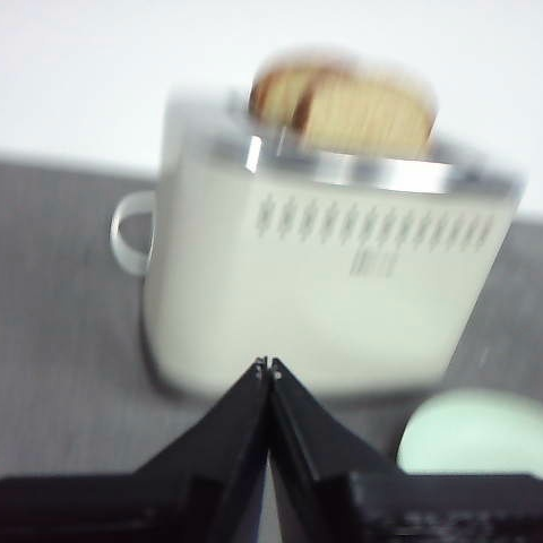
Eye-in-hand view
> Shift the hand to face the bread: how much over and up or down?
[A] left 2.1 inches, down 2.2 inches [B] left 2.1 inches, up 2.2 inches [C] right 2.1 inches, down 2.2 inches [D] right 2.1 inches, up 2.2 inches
[D] right 2.1 inches, up 2.2 inches
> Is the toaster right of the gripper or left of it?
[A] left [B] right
[B] right
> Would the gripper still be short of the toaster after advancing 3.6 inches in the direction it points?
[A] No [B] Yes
[B] Yes
